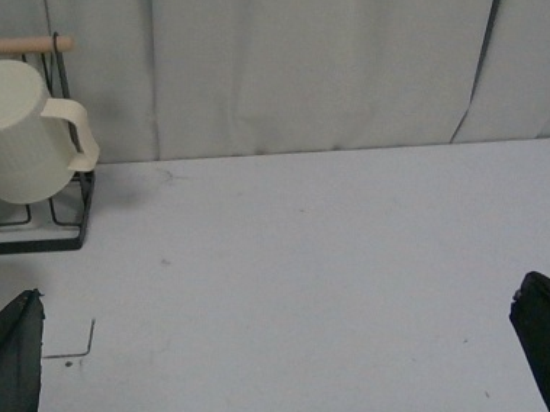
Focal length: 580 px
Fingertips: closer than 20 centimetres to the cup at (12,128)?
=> nope
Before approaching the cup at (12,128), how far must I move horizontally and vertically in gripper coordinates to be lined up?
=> left by 15.0 centimetres, down by 11.6 centimetres
